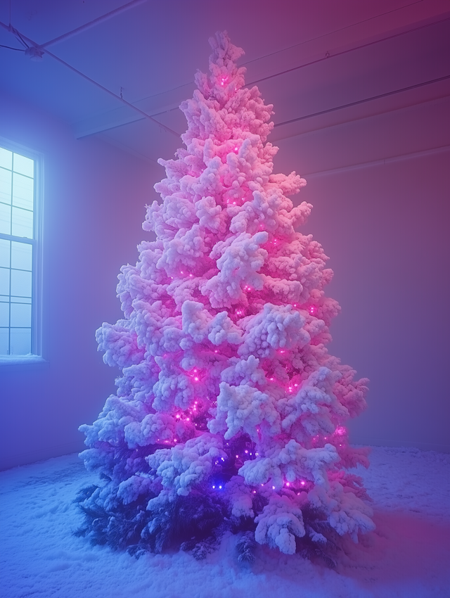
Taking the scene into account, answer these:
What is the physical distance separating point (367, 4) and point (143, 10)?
169 centimetres

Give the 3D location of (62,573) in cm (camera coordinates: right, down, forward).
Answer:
(-89, 151, 236)

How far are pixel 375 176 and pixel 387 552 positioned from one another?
14.8 ft

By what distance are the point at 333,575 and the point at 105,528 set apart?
139cm

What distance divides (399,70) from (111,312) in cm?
407

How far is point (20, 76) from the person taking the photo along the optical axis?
13.6 ft

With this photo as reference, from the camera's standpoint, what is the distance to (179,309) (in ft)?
9.38

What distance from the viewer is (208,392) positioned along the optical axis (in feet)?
8.96

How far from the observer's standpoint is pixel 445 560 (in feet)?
8.29

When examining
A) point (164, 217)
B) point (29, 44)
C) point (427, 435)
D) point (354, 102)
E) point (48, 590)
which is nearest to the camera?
point (48, 590)

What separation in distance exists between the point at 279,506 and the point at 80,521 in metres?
1.47

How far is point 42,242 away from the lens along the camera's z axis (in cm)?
472

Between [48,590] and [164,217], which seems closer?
[48,590]

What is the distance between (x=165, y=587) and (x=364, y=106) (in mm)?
4504

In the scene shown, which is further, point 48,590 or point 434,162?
point 434,162

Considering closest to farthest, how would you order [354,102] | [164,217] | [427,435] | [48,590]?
1. [48,590]
2. [164,217]
3. [354,102]
4. [427,435]

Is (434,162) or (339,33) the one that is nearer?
(339,33)

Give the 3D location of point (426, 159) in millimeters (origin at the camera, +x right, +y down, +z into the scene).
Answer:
(2530, -1753, 5395)

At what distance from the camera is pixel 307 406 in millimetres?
2371

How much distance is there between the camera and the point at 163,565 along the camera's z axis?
2420 mm

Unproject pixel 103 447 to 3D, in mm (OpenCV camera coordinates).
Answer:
(-835, 1013, 2941)

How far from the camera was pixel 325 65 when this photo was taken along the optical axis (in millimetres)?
3832

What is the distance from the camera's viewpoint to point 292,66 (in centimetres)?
374
